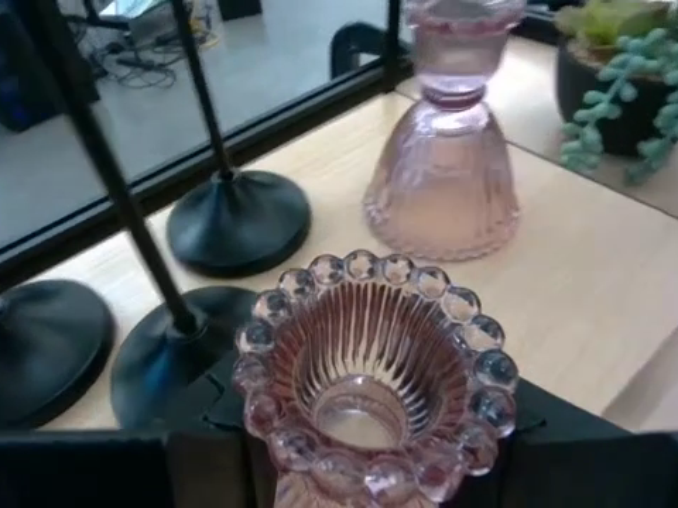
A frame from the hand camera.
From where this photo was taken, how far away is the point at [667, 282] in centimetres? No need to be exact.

The z-distance from the camera to the point at [667, 282] is 19 cm.

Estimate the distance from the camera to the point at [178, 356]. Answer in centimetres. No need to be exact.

The point at [178, 356] is at a depth of 16 cm.

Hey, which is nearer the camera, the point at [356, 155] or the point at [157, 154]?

Between the point at [356, 155] and the point at [157, 154], the lens is nearest to the point at [356, 155].

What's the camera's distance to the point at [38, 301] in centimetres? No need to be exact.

The point at [38, 301] is at a depth of 17 cm.

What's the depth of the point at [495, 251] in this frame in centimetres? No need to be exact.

From where the picture was taken, the point at [495, 251] is about 21 cm away.

